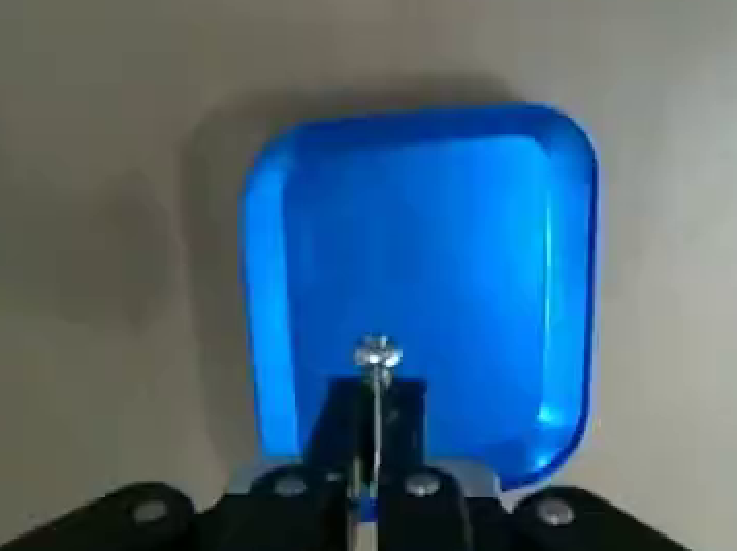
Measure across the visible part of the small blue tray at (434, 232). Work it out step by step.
Real size ≈ 9.0 cm
Edge pixels: (246, 297), (591, 297)
Size in the image = 591 - 246 = 345 px
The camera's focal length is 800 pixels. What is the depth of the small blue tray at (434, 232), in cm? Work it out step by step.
Distance = focal length * real size / size in the image = 800 * 9.0 / 345 = 20.9 cm
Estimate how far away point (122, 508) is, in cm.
10.2
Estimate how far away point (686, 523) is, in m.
0.261
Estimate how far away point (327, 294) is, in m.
0.191
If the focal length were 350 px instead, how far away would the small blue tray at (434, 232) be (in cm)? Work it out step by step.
Distance = focal length * real size / size in the image = 350 * 9.0 / 345 = 9.1 cm
